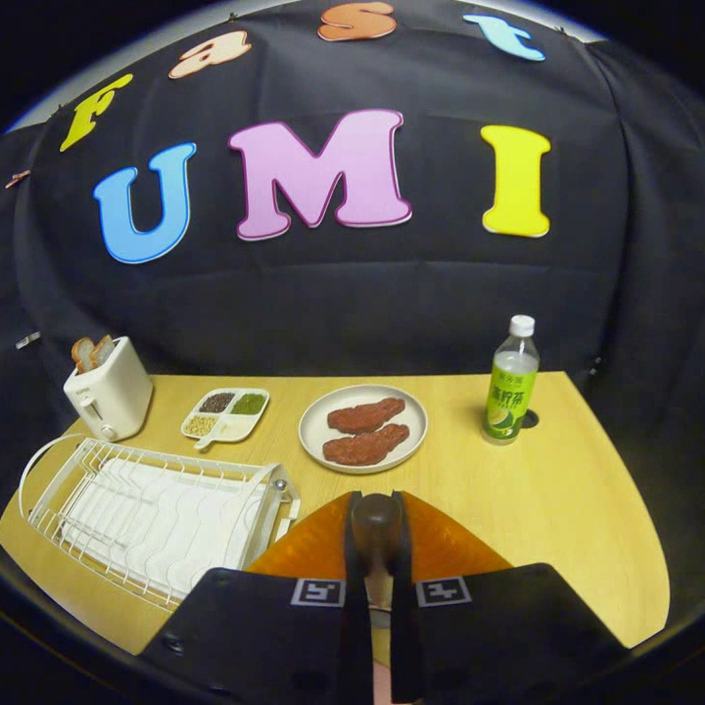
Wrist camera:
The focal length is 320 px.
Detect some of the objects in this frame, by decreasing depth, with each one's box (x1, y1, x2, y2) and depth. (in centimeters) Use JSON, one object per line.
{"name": "yellow letter I", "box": [481, 125, 550, 237], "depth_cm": 52.6}
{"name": "white divided tray", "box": [180, 388, 270, 443], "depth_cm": 47.9}
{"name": "brown steak", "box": [327, 398, 405, 434], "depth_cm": 47.0}
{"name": "white round plate", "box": [299, 385, 428, 474], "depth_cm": 46.5}
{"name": "purple letter M", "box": [229, 110, 411, 240], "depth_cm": 46.1}
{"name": "brown steak", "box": [322, 424, 409, 466], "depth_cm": 41.6}
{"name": "green plastic bottle", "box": [483, 315, 540, 445], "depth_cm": 35.3}

